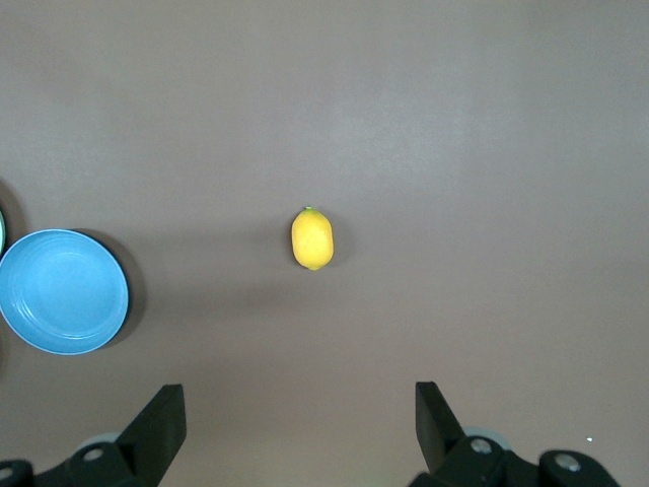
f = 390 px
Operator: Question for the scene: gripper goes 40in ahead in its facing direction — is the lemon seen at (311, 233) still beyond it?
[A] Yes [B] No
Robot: B
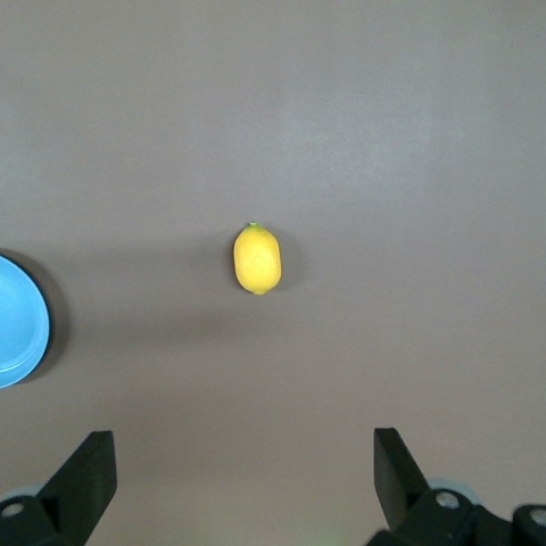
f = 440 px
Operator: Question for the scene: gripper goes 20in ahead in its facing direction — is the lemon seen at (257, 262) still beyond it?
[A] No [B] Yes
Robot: A
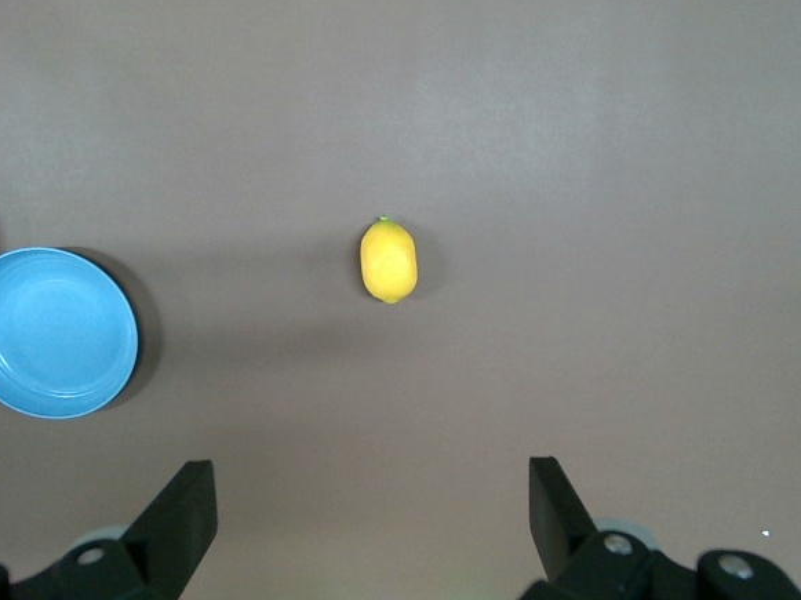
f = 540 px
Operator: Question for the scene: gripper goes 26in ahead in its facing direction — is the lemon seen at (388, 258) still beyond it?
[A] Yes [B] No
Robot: B
